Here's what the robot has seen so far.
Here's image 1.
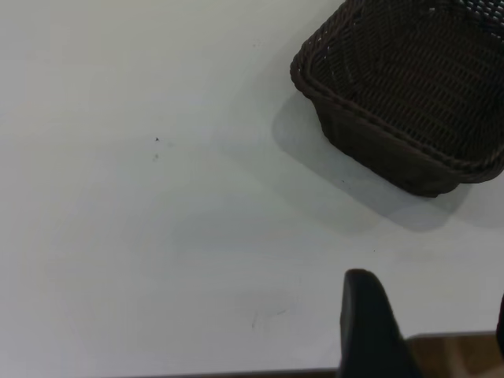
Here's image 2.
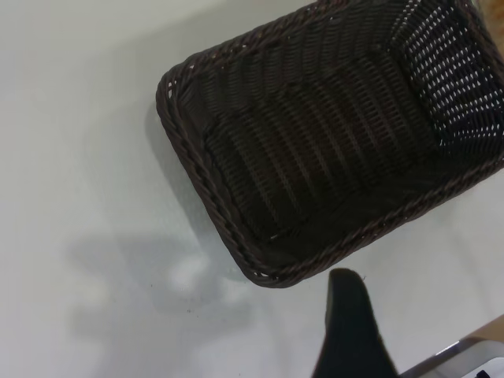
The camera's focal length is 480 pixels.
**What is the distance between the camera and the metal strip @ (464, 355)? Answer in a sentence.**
The distance from the camera to the metal strip @ (464, 355) is 512 mm.

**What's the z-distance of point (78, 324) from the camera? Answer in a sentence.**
The camera sees point (78, 324) at a depth of 438 mm.

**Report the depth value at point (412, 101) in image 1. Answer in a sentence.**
The distance from the camera to point (412, 101) in image 1 comes out to 508 mm.

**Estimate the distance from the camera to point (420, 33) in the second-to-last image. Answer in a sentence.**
The estimated depth of point (420, 33) in the second-to-last image from the camera is 540 mm.

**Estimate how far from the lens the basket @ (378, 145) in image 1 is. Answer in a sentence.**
The distance from the camera to the basket @ (378, 145) in image 1 comes out to 427 mm.

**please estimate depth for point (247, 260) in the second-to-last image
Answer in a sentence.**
The distance between the lens and point (247, 260) in the second-to-last image is 440 mm.

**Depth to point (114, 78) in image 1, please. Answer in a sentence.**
Point (114, 78) in image 1 is at a depth of 530 mm.

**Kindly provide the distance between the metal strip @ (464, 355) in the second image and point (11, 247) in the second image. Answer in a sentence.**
Measured in 3D, the distance from the metal strip @ (464, 355) in the second image to point (11, 247) in the second image is 461 mm.

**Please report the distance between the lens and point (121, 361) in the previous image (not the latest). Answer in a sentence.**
The distance between the lens and point (121, 361) in the previous image (not the latest) is 398 mm.

